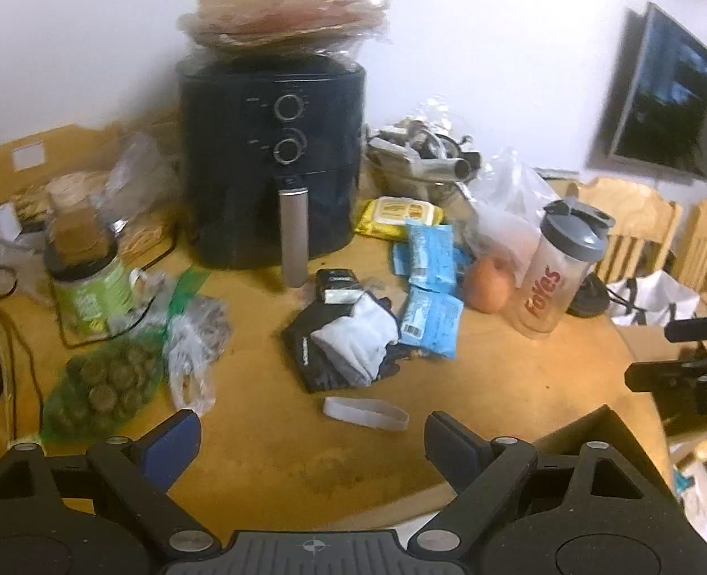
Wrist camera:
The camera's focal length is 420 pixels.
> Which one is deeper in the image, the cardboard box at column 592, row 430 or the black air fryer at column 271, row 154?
black air fryer
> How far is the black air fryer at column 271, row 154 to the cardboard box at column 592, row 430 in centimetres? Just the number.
41.6
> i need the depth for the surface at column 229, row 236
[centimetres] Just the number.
51.5
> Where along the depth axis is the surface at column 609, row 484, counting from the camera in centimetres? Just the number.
7.4
